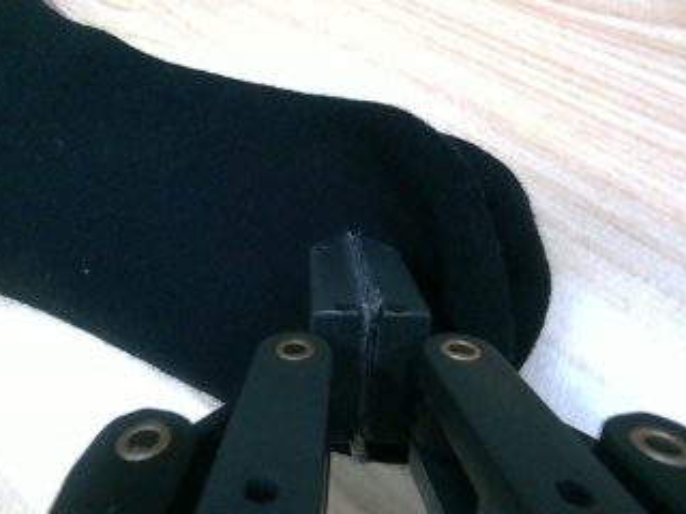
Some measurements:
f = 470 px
[request] Need to know if point (x=661, y=165) is further from the camera than point (x=494, y=461).
[reply] Yep.
[request] Which has the lower depth value, point (x=288, y=337) or point (x=616, y=240)?
[reply] point (x=288, y=337)
[request] How far off is point (x=58, y=283) from whoever took this picture (centimeters)? Just the number.
[reply] 9.7
[request] Point (x=397, y=86) — depth (centimeters)? Just the number.
[reply] 13.9
[request] i need the depth for point (x=116, y=307)
Measure in centimeters. Just the number.
[reply] 9.5
